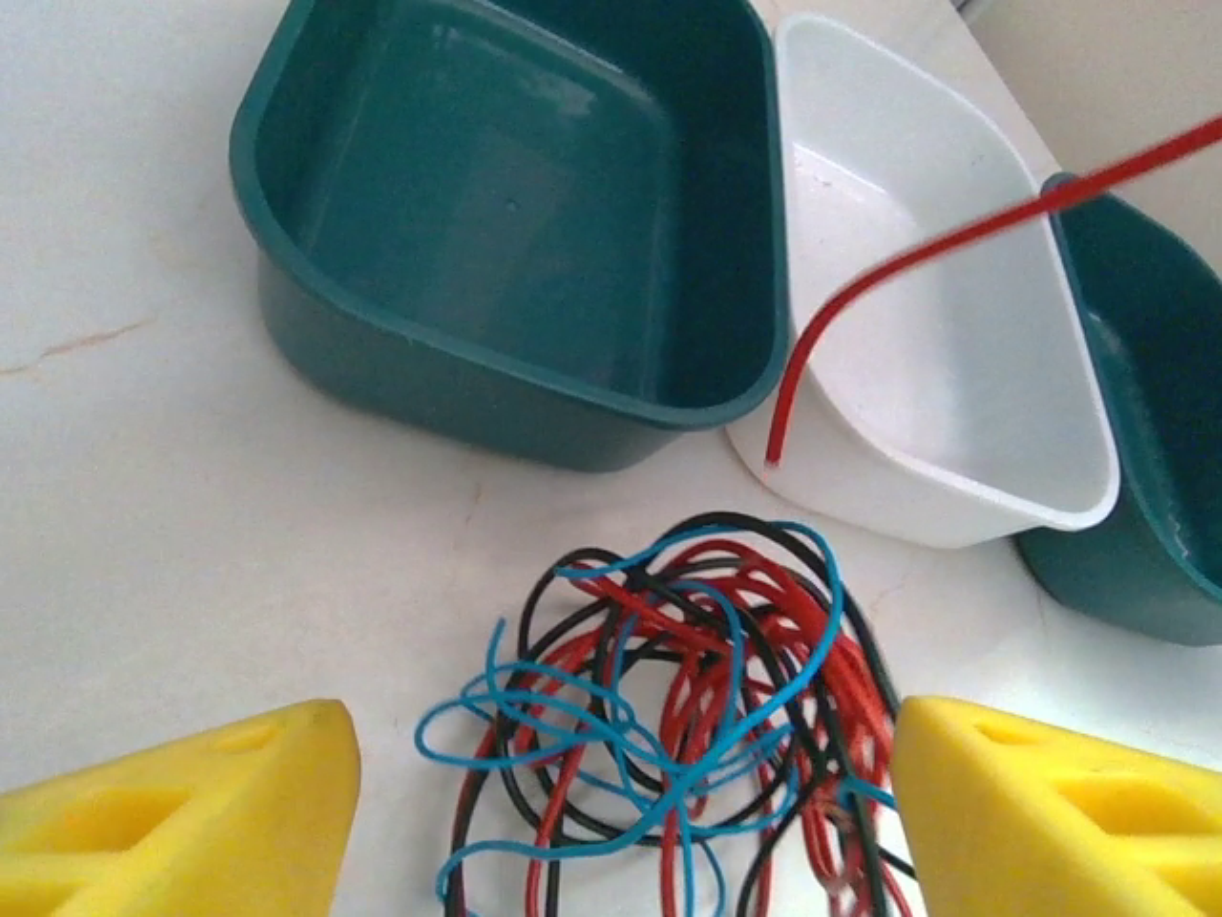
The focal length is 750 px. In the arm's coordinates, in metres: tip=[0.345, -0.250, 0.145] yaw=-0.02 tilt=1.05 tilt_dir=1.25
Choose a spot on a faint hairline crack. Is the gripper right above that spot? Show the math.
Faint hairline crack: pixel (96, 339)
Going straight down, the gripper lands at: (399, 817)
Gap right in the picture ≈ -0.101 m
Gap up in the picture ≈ 0.116 m
Picture right, in the arm's axes = (cos(yaw), sin(yaw)) = (cos(-0.02), sin(-0.02)) = (1.000, -0.020)
Picture up, in the arm's axes = (-sin(yaw), cos(yaw)) = (0.020, 1.000)
Move = gap right × picture right + gap up × picture up = -0.101 × (1.000, -0.020) + 0.116 × (0.020, 1.000) = (-0.099, 0.118) m
Target = tip + move = (0.345, -0.250) + (-0.099, 0.118) = (0.246, -0.132) m
Length of the move = √((-0.099)² + 0.118²) = 0.154 m
Lined up (within 0.02 m)? 0.154 ≥ 0.02, so no
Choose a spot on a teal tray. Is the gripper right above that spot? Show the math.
Teal tray: pixel (510, 205)
Going straight down, the gripper lands at: (399, 817)
Gap right in the picture ≈ 0.011 m
Gap up in the picture ≈ 0.218 m
Picture right, in the arm's axes = (cos(yaw), sin(yaw)) = (cos(-0.02), sin(-0.02)) = (1.000, -0.020)
Picture up, in the arm's axes = (-sin(yaw), cos(yaw)) = (0.020, 1.000)
Move = gap right × picture right + gap up × picture up = 0.011 × (1.000, -0.020) + 0.218 × (0.020, 1.000) = (0.015, 0.218) m
Target = tip + move = (0.345, -0.250) + (0.015, 0.218) = (0.360, -0.032) m
Length of the move = √(0.015² + 0.218²) = 0.219 m
Lined up (within 0.02 m)? 0.219 ≥ 0.02, so no
